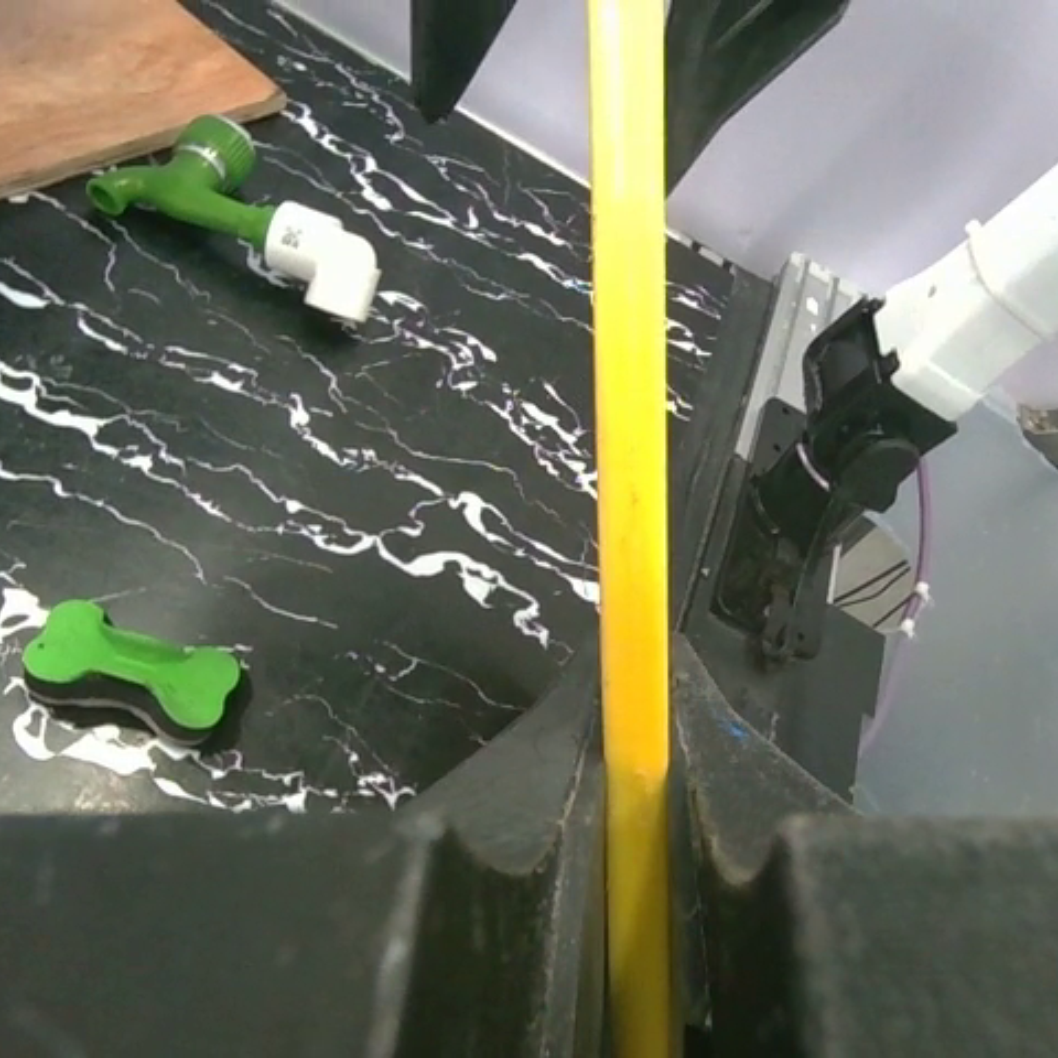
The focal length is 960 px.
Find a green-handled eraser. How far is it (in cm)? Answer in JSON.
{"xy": [100, 666], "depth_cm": 35.9}
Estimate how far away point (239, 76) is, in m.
0.60
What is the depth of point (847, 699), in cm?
55.7
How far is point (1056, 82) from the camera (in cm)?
65.9
